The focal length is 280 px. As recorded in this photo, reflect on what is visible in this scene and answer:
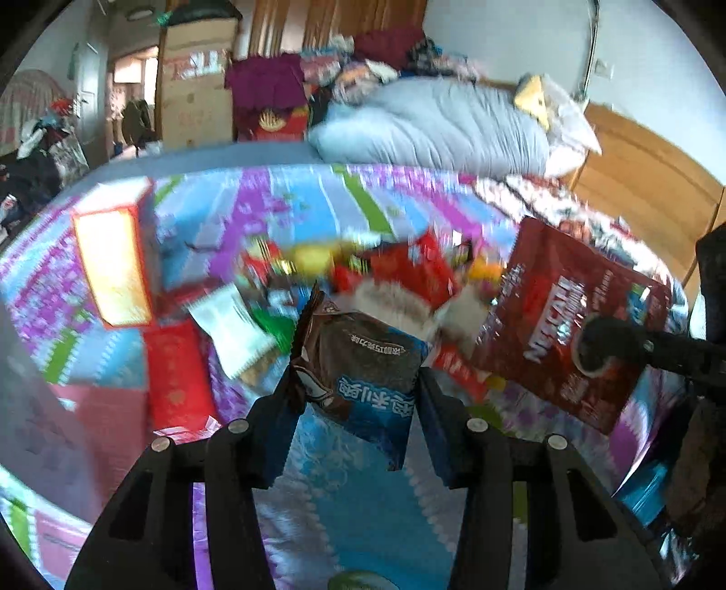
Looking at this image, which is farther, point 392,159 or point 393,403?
point 392,159

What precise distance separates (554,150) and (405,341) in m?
1.09

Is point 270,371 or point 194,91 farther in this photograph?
point 194,91

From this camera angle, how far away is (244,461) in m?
0.06

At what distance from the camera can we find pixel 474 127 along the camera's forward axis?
0.74 metres

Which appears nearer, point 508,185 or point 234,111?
point 508,185

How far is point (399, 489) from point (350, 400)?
4.79 inches

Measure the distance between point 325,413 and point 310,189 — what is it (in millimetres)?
563

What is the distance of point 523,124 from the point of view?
0.71m

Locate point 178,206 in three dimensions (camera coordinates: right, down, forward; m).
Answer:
(-0.363, -0.190, 0.441)

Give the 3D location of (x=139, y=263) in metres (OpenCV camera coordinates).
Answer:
(-0.205, -0.036, 0.195)

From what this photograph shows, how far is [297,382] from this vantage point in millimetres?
100

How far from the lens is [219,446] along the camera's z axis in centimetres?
6.3

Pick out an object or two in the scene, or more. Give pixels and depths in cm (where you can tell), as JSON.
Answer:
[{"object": "wooden headboard", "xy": [649, 190]}, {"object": "red box", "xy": [176, 371], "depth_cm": 18.7}, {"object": "folded grey quilt", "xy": [435, 122], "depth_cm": 76.3}]

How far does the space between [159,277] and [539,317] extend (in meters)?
0.36

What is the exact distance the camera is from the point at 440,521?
0.14 metres

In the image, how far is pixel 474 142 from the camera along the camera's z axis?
749 mm

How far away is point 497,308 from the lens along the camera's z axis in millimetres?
154
